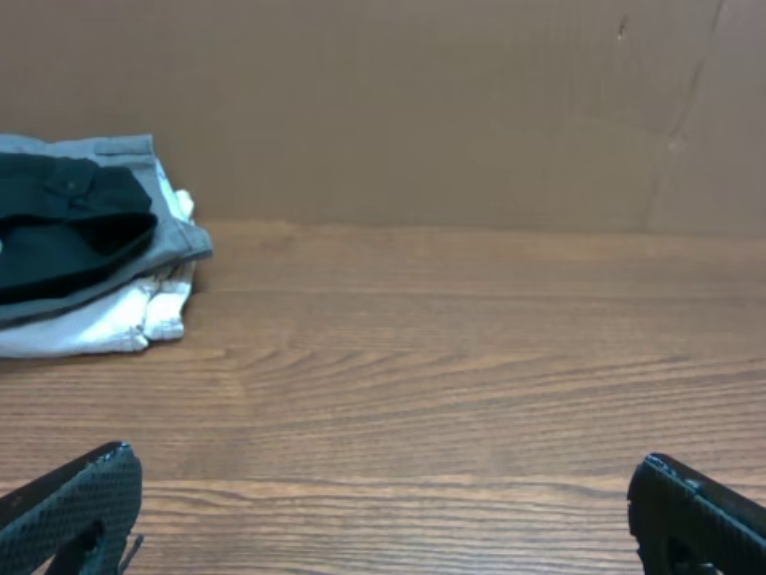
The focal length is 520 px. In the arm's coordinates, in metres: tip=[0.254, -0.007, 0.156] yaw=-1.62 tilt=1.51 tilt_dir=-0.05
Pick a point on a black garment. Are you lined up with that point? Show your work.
Black garment: pixel (63, 206)
Going straight down, the gripper lands: below the picture
Error right in the picture ~ -0.232 m
Error up in the picture ~ 0.287 m
Picture right, in the arm's axes = (cos(yaw), sin(yaw)) = (cos(-1.62), sin(-1.62)) = (-0.049, -0.999)
Picture up, in the arm's axes = (-sin(yaw), cos(yaw)) = (0.999, -0.049)
Move = error right * picture right + error up * picture up = -0.232 * (-0.049, -0.999) + 0.287 * (0.999, -0.049) = (0.298, 0.218) m
Target = tip + move = (0.254, -0.007) + (0.298, 0.218) = (0.552, 0.211) m
Length of the move = sqrt(0.298**2 + 0.218**2) = 0.369 m
Lined up (within 0.02 m)? 0.369 >= 0.02, so no
